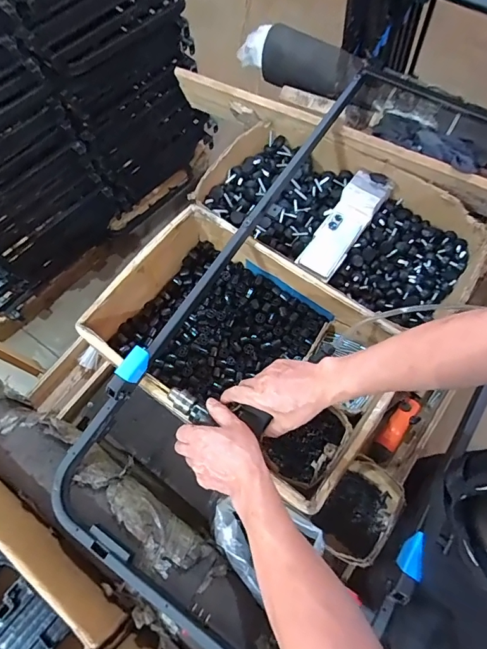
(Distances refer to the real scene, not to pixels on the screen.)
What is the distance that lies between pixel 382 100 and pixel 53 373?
37.54 inches

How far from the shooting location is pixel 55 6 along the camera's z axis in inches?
50.10

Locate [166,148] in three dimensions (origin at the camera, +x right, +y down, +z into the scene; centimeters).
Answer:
(-34.2, -78.1, 179.8)

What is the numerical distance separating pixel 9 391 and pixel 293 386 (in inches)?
19.60

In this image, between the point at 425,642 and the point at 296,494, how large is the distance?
226mm

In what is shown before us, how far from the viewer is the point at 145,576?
0.561 m

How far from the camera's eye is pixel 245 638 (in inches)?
21.66

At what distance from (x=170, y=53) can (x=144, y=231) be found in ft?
2.237

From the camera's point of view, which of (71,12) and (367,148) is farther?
(71,12)

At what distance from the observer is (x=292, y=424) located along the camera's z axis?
582 mm

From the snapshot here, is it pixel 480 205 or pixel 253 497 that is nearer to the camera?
pixel 253 497

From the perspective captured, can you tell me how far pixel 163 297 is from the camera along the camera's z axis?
0.889 meters

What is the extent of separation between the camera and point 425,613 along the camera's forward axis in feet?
1.571

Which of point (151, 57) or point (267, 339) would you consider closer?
point (267, 339)

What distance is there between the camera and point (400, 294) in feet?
2.809

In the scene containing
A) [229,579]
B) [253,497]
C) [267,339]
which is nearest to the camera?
[253,497]

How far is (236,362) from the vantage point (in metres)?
0.847

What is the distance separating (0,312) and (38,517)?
1161mm

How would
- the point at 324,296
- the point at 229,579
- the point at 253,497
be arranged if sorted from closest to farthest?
the point at 253,497 → the point at 229,579 → the point at 324,296

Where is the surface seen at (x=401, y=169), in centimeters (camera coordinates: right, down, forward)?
(33.6, -33.1, 86.1)

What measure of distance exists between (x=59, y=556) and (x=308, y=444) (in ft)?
1.454

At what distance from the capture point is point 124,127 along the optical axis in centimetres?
169.0

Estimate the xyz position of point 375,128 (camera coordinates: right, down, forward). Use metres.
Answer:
(0.293, -0.437, 0.898)
